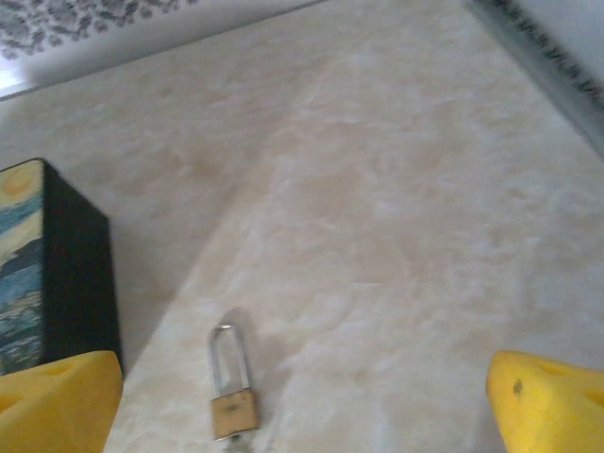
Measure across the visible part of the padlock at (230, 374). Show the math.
Actual span ≈ 7.9 cm
Edges: (224, 324), (237, 434)
Span in the image = √((237 - 224)² + (434 - 324)²) = 111 px
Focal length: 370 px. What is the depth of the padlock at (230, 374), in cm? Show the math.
Distance from the camera = focal length × actual span / span in the image = 370 × 7.9 / 111 = 26.3 cm
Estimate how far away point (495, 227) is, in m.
0.29
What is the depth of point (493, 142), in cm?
33.5
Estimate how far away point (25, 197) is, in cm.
27.0
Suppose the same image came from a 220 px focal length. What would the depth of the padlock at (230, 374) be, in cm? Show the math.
Distance from the camera = focal length × actual span / span in the image = 220 × 7.9 / 111 = 15.7 cm
